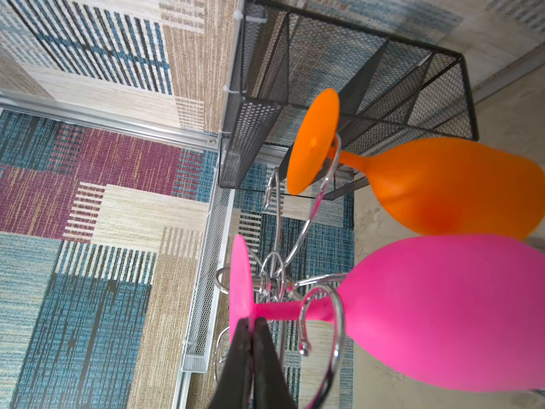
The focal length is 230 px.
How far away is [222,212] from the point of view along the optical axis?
58.7cm

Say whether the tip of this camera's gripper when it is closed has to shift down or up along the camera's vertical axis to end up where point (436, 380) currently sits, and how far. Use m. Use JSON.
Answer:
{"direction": "down", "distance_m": 0.031}

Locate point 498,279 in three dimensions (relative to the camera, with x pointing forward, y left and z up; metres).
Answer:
(0.119, -0.105, -0.033)

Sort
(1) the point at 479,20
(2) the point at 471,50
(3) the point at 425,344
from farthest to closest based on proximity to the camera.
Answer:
(2) the point at 471,50 > (1) the point at 479,20 > (3) the point at 425,344

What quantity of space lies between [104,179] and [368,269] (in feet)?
2.090

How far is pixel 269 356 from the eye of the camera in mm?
73

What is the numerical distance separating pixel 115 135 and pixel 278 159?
17.72 inches

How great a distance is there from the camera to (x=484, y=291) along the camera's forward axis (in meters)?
0.117

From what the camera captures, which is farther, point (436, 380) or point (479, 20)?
point (479, 20)

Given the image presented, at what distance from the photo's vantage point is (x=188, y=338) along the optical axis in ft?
1.651

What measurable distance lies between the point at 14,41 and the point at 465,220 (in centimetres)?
66.9

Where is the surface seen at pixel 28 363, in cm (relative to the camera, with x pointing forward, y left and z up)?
(42.8, 50.3, -30.7)

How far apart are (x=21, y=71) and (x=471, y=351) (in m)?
0.751

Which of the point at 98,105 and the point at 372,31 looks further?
the point at 98,105

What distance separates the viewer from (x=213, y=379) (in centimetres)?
53.2

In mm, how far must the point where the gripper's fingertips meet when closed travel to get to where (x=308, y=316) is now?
44

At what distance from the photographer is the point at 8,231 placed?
1.509 feet

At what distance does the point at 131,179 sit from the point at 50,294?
29.4 cm

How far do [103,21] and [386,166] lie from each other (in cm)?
43.4

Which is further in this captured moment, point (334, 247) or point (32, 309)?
point (334, 247)

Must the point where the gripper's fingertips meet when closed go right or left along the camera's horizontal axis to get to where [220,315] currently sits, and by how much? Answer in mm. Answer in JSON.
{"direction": "left", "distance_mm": 120}

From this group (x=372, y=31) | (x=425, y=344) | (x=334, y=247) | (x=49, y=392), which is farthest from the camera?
(x=334, y=247)

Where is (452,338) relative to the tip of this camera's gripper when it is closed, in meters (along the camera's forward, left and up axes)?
(0.020, -0.092, -0.008)

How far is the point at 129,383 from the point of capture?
0.477m

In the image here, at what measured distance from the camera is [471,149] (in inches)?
7.11

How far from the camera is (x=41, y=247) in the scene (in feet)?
1.554

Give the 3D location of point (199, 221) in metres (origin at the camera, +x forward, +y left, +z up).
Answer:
(0.598, 0.197, -0.041)
